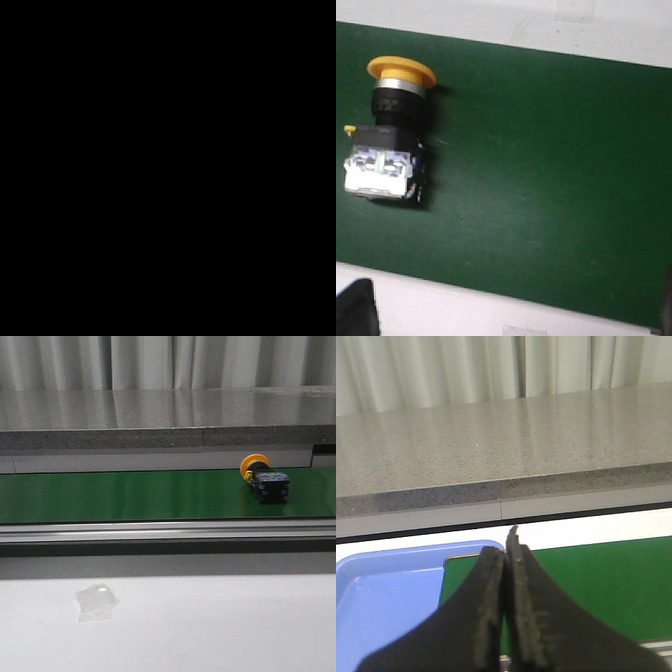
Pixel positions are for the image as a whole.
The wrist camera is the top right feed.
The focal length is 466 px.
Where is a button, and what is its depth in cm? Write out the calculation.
Position in the image: (390, 130)
Endpoints: (380, 198), (395, 56)
Size in pixels = sqrt((395 - 380)^2 + (198 - 56)^2) = 143 px
Real size: about 7.7 cm
Depth = focal length * real size / size in pixels = 466 * 7.7 / 143 = 25.1 cm
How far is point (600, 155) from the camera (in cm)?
27.0
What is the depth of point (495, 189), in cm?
27.0
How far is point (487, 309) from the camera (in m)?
0.32
